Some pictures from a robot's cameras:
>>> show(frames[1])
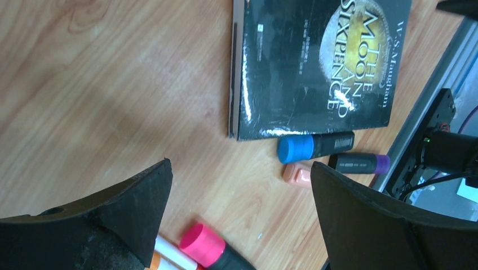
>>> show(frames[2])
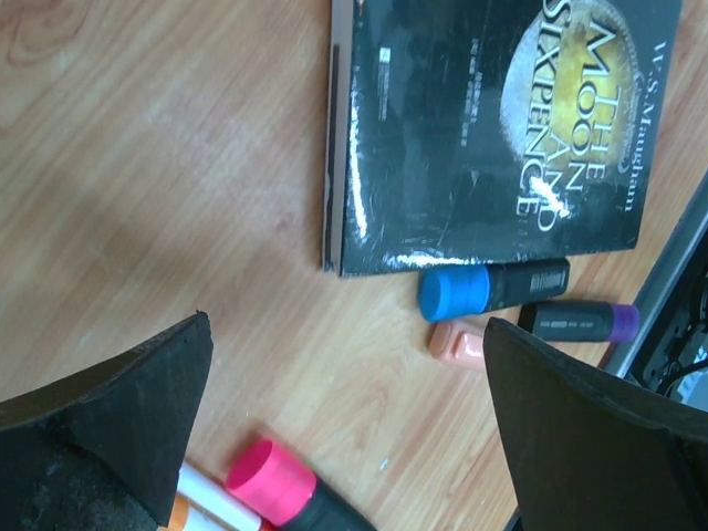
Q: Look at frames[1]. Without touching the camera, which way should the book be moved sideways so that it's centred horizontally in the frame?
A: left
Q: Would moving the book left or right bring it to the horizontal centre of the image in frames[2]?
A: left
